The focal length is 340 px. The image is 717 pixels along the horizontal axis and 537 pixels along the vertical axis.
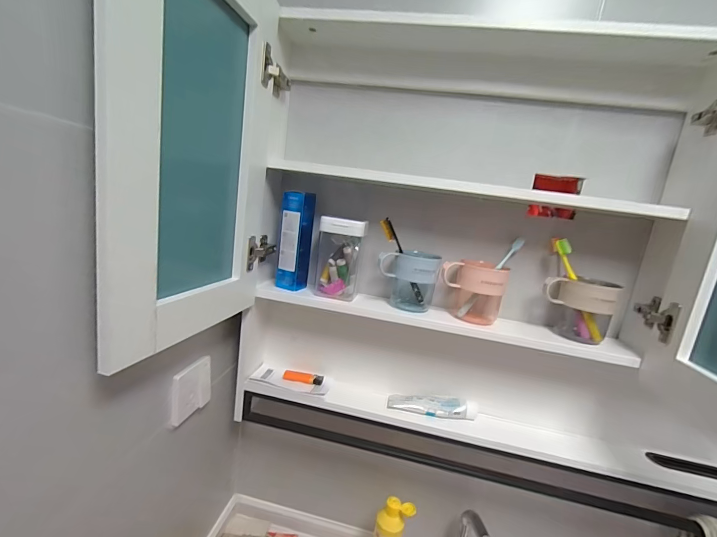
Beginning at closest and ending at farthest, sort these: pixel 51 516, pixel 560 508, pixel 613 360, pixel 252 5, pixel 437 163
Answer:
pixel 51 516
pixel 252 5
pixel 613 360
pixel 437 163
pixel 560 508

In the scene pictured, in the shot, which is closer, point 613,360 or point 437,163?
point 613,360

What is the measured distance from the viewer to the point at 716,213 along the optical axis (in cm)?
45.7

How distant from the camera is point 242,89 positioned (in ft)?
1.643

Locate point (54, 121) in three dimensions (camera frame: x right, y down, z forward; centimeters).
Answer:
(-27.8, -13.4, 30.3)

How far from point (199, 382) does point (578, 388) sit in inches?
27.27

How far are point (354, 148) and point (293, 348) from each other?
45.9 cm

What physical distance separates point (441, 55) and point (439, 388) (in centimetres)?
67.0

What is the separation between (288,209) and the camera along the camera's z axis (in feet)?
2.073

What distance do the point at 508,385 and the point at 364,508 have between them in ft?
1.498

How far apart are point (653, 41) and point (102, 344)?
2.689ft

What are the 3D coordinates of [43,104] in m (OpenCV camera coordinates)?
(-0.276, -0.144, 0.292)

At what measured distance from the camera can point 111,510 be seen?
432 millimetres

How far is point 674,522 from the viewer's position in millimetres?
598

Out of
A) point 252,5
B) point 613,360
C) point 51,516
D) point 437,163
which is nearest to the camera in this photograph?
point 51,516

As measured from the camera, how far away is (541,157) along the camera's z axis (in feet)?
2.000

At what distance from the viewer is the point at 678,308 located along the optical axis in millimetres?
486

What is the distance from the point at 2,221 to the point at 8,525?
0.907 feet

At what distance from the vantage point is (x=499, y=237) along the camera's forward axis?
2.049 ft

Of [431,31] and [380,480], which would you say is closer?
[431,31]

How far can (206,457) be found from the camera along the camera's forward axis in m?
0.638

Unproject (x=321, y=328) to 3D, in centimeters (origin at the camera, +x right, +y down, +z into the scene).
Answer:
(-8.7, 14.2, 78.7)

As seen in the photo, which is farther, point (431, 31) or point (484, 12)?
point (484, 12)
